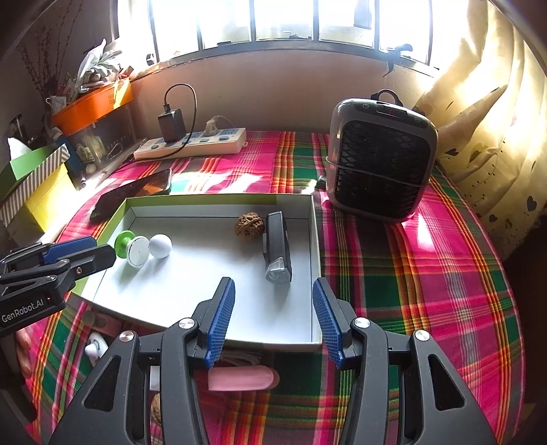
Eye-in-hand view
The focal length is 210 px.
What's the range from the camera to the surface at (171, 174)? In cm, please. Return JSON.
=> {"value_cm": 31.0}
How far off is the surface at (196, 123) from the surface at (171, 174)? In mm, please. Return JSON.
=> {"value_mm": 265}
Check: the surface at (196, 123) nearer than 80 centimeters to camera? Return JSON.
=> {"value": true}
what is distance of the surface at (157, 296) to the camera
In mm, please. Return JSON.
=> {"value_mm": 175}
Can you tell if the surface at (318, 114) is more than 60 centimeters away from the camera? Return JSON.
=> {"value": false}
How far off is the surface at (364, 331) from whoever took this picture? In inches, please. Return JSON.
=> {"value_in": 2.8}
